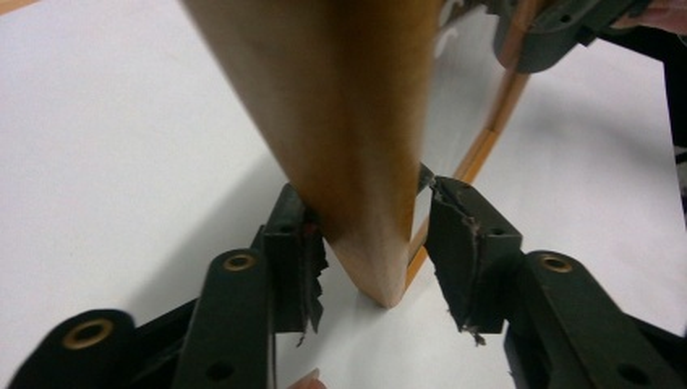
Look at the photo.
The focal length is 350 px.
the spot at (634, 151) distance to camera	26.7 cm
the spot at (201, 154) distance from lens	21.1 cm
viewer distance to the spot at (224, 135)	22.3 cm
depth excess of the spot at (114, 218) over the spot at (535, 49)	5.9 cm
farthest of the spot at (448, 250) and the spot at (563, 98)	the spot at (563, 98)
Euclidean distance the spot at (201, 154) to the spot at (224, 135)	2.1 cm
